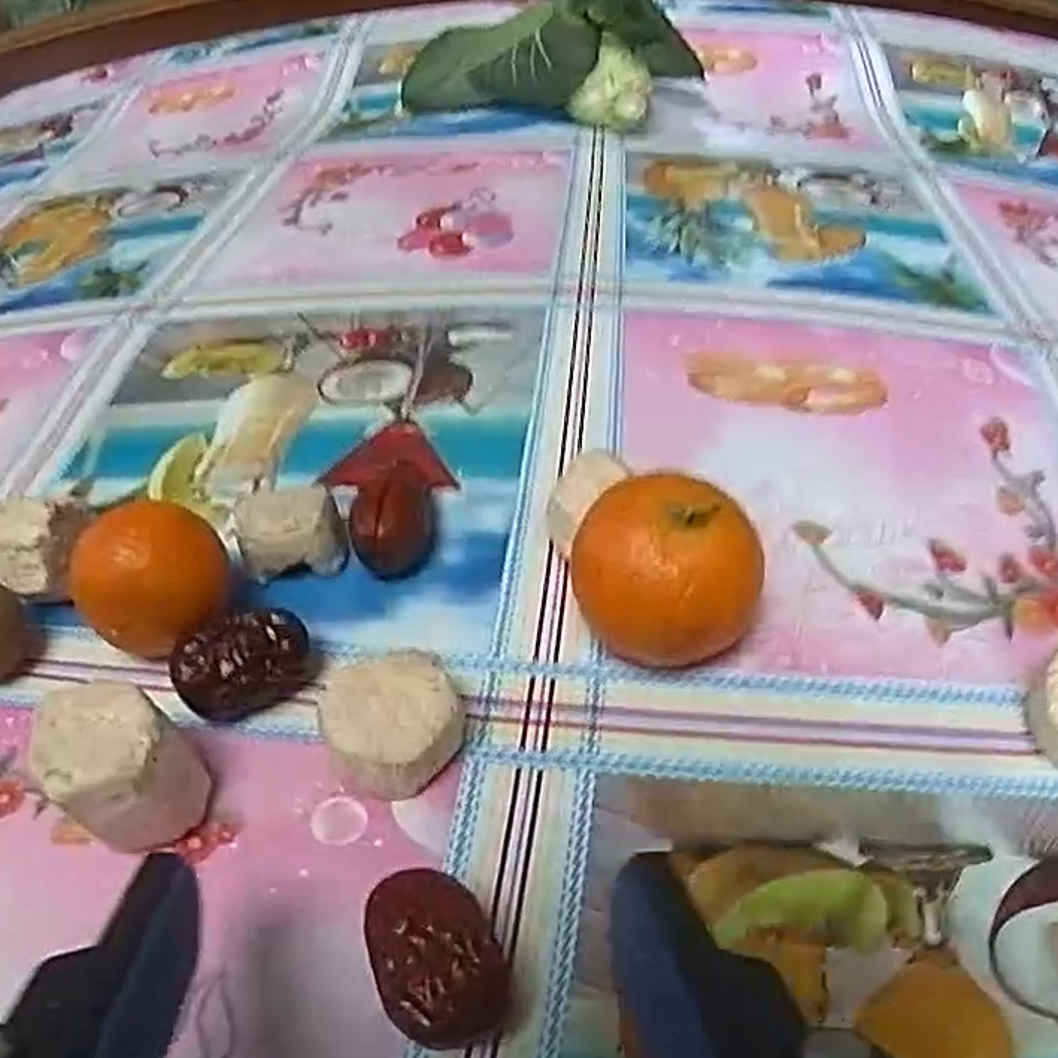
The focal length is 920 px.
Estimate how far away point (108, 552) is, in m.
0.17
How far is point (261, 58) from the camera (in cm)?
46.2
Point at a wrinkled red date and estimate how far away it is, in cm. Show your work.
Position in the image: (436, 957)
Edge pixels: (373, 984), (495, 935)
Size in pixels = sqrt((495 - 373)**2 + (984 - 935)**2) = 131 px
True size ~ 1.9 cm
Distance from the camera = focal length * true size / size in pixels = 920 * 1.9 / 131 = 13.3 cm
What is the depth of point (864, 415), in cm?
20.6
